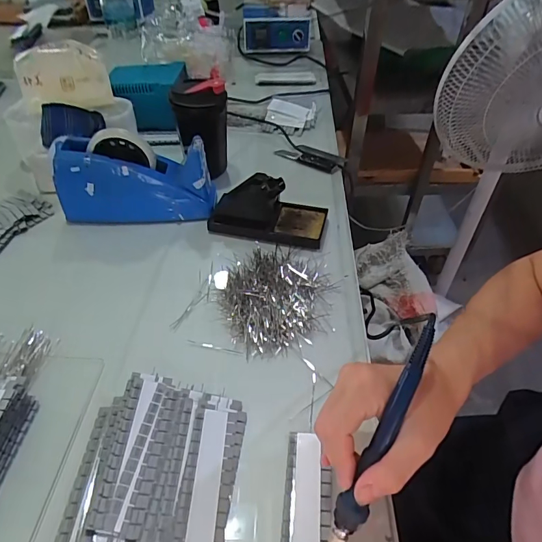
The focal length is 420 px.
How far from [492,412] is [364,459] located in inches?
11.56

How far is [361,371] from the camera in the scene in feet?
1.038

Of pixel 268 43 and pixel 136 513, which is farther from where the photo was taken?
pixel 268 43

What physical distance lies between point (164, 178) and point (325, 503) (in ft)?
1.443

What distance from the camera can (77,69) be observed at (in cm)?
62.3

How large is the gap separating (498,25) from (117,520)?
0.817 meters

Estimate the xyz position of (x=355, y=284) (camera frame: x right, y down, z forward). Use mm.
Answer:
(106, 18, 534)

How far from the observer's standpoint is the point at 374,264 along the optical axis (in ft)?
3.569

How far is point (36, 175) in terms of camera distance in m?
0.649

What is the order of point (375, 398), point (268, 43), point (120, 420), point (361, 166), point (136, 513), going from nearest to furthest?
point (375, 398), point (136, 513), point (120, 420), point (268, 43), point (361, 166)

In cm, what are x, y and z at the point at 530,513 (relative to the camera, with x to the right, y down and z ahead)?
(23.8, 22.2, 38.6)

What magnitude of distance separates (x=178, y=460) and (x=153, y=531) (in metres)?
0.056

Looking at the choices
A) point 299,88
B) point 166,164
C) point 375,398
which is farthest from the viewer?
point 299,88

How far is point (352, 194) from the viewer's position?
141.5 cm

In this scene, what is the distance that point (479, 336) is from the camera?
0.381 m

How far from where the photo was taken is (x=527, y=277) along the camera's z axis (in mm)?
413

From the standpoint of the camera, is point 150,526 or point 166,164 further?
point 166,164

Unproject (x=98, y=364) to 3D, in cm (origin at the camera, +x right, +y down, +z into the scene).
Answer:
(-18.1, 9.8, 44.4)

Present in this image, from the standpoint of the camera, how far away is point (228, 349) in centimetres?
46.1

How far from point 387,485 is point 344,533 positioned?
0.051m

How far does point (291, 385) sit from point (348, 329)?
3.95 inches

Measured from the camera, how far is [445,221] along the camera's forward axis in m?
1.618

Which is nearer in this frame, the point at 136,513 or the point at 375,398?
the point at 375,398
